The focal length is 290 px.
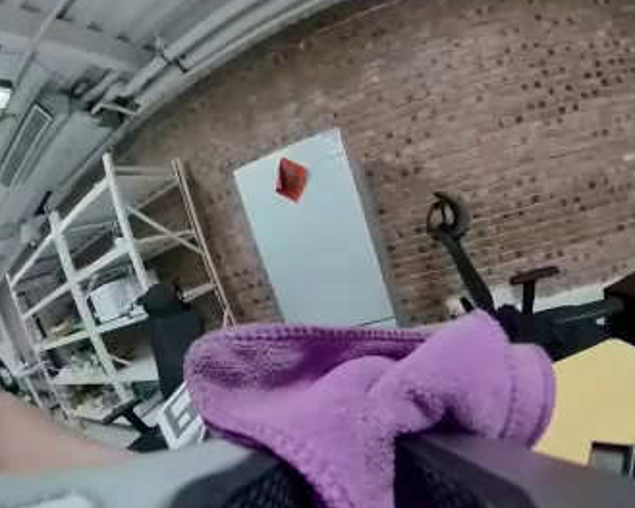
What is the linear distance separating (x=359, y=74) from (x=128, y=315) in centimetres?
198.5

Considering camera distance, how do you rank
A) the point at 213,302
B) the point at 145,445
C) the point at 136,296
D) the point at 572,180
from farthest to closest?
the point at 213,302 > the point at 136,296 > the point at 572,180 > the point at 145,445

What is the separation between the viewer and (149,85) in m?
1.793

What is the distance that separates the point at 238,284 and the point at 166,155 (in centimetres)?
116.2

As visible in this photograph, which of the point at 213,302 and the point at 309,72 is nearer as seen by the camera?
the point at 309,72

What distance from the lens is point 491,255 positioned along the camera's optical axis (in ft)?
4.973

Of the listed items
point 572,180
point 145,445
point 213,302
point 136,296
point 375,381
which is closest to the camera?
point 375,381

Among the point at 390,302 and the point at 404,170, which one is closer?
the point at 390,302

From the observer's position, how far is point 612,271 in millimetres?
1243

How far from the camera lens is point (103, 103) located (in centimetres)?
176.1

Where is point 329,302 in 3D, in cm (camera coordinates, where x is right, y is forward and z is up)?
(4.9, 126.3, -21.0)

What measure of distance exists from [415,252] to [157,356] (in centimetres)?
152.2

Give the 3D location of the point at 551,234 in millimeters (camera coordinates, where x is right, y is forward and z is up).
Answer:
(1317, 1366, 136)

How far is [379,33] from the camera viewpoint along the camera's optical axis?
1.505 metres

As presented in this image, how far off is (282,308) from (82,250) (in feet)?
8.653

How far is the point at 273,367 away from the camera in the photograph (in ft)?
0.312

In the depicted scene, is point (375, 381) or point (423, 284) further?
point (423, 284)

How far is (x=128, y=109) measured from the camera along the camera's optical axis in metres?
1.912

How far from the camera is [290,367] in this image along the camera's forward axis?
0.096 meters

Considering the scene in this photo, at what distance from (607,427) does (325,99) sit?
6.221ft

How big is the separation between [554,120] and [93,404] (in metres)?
4.615

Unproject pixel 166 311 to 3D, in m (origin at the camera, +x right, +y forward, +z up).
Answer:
(-0.749, 1.375, -0.274)

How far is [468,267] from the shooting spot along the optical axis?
2.865 feet
